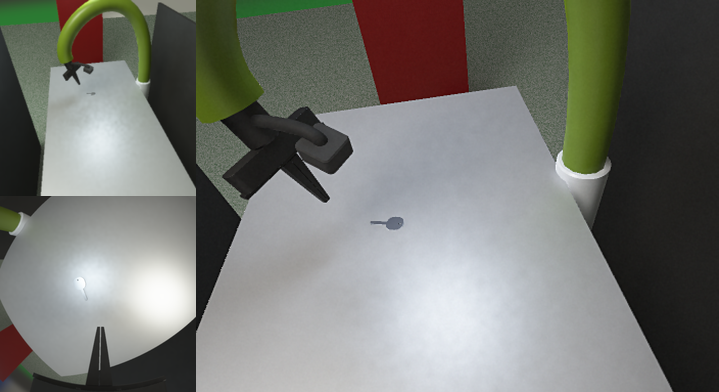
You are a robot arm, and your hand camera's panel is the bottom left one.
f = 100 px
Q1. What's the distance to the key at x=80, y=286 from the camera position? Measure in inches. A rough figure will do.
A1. 8 in

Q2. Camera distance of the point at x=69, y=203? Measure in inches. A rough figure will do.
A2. 7 in

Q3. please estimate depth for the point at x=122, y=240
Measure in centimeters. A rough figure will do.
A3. 18 cm

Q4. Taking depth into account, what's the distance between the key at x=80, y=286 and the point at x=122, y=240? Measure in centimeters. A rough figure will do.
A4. 13 cm

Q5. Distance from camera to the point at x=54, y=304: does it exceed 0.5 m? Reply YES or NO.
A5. NO

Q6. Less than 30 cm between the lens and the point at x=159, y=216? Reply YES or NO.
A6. YES

